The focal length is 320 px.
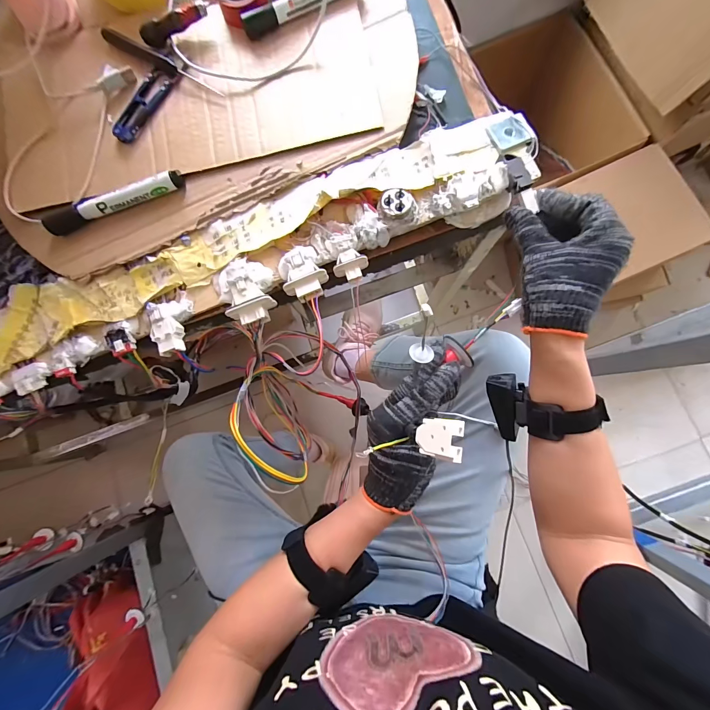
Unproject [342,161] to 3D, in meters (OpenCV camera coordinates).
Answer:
(-0.011, -0.190, 0.317)

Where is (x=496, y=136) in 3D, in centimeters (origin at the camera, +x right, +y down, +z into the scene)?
(13.7, -21.2, 31.2)

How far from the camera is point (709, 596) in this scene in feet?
1.803

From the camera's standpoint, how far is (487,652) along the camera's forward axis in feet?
0.760

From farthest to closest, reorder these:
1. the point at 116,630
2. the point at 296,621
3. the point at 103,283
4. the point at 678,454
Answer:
the point at 678,454 > the point at 116,630 > the point at 103,283 > the point at 296,621

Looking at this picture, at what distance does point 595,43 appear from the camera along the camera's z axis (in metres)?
0.804

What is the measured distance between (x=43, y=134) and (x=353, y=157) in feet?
1.110

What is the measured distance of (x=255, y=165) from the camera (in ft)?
1.067

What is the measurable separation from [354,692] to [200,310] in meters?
0.323

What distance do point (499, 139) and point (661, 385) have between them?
3.675 feet

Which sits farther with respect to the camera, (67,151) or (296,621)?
(67,151)

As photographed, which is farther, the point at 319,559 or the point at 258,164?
the point at 258,164

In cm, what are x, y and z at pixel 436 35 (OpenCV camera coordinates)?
(8.8, -34.6, 35.0)

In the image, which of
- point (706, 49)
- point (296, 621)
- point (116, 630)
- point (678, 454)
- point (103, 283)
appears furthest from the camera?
point (678, 454)

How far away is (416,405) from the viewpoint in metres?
0.287

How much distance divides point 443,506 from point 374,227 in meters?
0.371

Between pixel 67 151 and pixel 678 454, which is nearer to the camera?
pixel 67 151

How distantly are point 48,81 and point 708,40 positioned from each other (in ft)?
3.522

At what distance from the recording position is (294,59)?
338mm

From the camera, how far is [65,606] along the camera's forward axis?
0.931 m

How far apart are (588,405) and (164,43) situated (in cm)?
56.0

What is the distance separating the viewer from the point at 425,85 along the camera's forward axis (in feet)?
1.120

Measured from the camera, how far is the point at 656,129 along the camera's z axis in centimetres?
75.8
